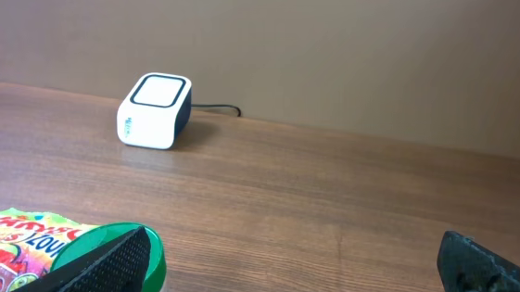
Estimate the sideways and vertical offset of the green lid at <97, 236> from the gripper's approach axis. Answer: 13.5cm left, 7.8cm down.
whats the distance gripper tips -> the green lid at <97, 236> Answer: Roughly 17.8cm.
